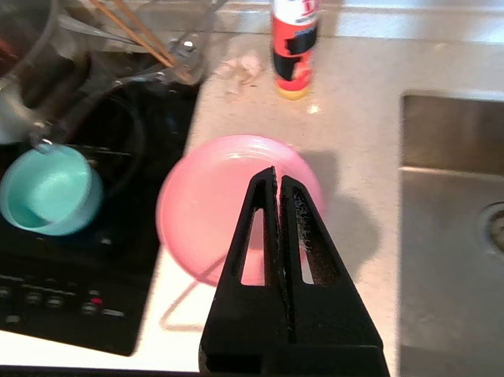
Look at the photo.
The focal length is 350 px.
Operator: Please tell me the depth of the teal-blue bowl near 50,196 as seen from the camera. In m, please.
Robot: Approximately 0.47 m.
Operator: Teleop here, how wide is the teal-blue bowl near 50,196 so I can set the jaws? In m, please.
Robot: 0.12 m, roughly.
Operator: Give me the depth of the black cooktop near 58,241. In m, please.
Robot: Depth: 0.46 m.
